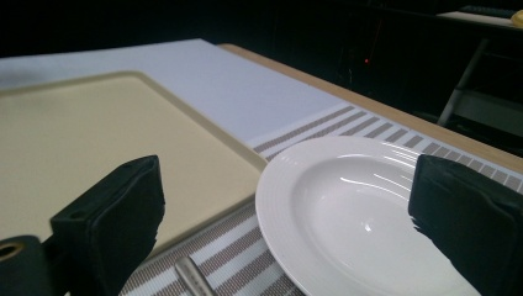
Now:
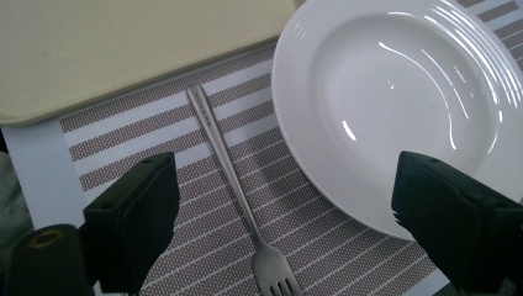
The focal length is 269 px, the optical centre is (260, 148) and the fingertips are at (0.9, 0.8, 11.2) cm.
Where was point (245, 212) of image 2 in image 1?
out of view
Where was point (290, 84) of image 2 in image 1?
[278, 226]
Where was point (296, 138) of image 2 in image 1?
[303, 276]
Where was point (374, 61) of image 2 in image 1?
[342, 193]
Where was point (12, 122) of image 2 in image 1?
out of view
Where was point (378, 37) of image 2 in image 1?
[338, 175]
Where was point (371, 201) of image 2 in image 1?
out of view
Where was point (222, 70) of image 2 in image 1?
[208, 237]
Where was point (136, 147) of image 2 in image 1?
out of view
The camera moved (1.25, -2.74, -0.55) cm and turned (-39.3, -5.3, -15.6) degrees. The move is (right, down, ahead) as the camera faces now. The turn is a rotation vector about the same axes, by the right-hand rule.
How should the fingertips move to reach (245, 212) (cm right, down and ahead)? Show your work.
In image 1: out of view, so can't triangulate
Depth ≈ 19.0 cm
Right of the camera = (x - centre x) * depth / focal length = (245 - 260) * 19.0 / 269 = -1.1 cm
Down from the camera = (y - centre y) * depth / focal length = (212 - 148) * 19.0 / 269 = 4.5 cm
Offset = (right, down, depth) - fingertips = (-1.1, 4.5, 19.0) - (0.9, 0.8, 11.2) = (-2.0, 3.7, 7.8) cm
Would the fingertips close on that exact spot? no
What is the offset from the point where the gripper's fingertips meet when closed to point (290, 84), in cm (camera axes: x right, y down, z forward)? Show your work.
In image 1: (278, 226)
Lens distortion: small
Without the rotation = (278, 226) rotated by (39.3, 5.3, 15.6) degrees = (309, 41)
Shift in y = 41 - 84 = -43 px
Pixels from centre = 41 - 148 = -107 px
Depth = (focal length * move down - pixels from centre * move ahead) / shift = (269 * (-2.74) - (-107) * (-0.55)) / (-43) = (-737.06 - 58.85) / (-43) = -795.91 / (-43) = 18.5 cm
Right of the camera = (x - centre x) * depth / focal length = (290 - 260) * 18.5 / 269 = 2.1 cm
Down from the camera = (y - centre y) * depth / focal length = (84 - 148) * 18.5 / 269 = -4.4 cm
Offset = (right, down, depth) - fingertips = (2.1, -4.4, 18.5) - (0.9, 0.8, 11.2) = (1.2, -5.2, 7.3) cm
Would the fingertips close on that exact spot? no
